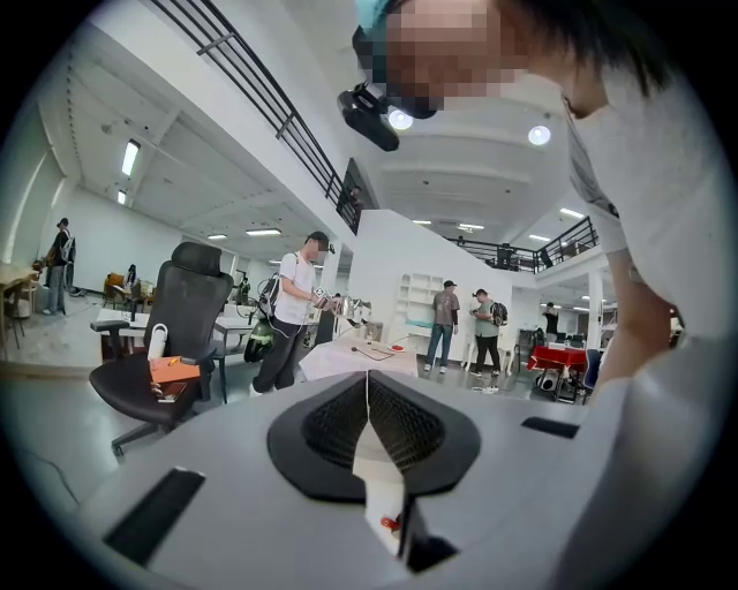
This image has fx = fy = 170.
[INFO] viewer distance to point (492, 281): 3.50 meters.
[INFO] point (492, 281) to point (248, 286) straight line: 7.79 meters.
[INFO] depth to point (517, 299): 4.54 meters.
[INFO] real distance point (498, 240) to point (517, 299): 4.27 meters.
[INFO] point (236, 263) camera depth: 5.77 meters.
